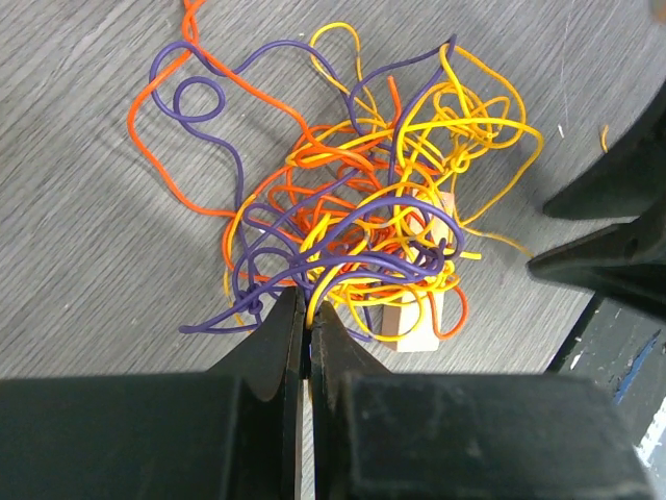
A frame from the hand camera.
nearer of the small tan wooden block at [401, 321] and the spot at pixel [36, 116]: The spot at pixel [36, 116].
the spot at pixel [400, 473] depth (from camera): 30 mm.
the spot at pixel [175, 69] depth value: 165 mm.
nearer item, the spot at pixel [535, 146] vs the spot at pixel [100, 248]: The spot at pixel [100, 248].
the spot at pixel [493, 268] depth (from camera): 247 mm.
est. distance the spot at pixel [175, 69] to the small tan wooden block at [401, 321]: 140 mm.
